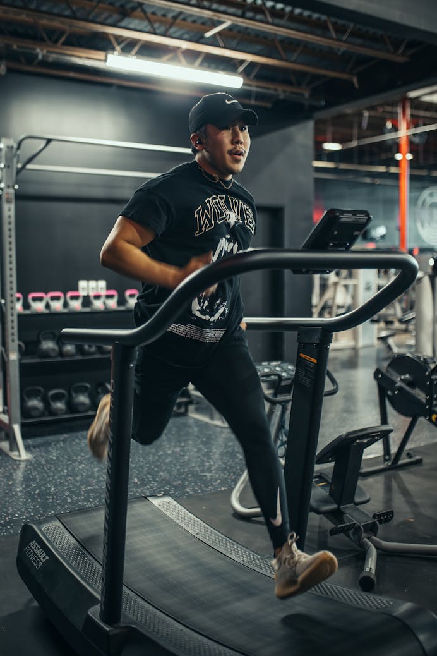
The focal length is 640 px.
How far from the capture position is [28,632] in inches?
87.7

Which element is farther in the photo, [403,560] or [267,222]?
[267,222]

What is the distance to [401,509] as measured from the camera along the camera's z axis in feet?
11.2

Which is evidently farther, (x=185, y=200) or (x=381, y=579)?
(x=381, y=579)

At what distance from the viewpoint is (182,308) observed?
1.60 m

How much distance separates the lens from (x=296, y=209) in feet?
25.0

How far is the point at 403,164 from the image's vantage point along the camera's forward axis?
12040mm

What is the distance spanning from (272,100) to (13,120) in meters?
3.18

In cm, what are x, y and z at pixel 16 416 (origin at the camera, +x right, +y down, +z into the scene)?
(-145, 63, 459)

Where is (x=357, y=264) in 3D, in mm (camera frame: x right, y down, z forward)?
(352, -161, 1617)

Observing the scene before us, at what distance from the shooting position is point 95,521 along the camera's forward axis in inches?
102

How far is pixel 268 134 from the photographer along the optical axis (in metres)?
7.36

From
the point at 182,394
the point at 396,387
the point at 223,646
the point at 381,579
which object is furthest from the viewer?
the point at 182,394

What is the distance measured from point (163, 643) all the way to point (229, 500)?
72.1 inches

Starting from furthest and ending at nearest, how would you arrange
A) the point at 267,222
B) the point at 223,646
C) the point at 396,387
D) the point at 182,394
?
the point at 267,222 > the point at 182,394 > the point at 396,387 > the point at 223,646

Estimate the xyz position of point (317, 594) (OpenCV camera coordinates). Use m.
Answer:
(0.32, 0.85, 2.06)

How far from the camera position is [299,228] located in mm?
7656

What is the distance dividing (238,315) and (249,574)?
0.90m

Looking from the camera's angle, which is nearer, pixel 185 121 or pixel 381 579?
pixel 381 579

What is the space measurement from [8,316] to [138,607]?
9.93ft

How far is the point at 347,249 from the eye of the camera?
66.3 inches

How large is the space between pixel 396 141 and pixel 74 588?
15.4 meters

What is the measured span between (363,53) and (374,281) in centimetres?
460
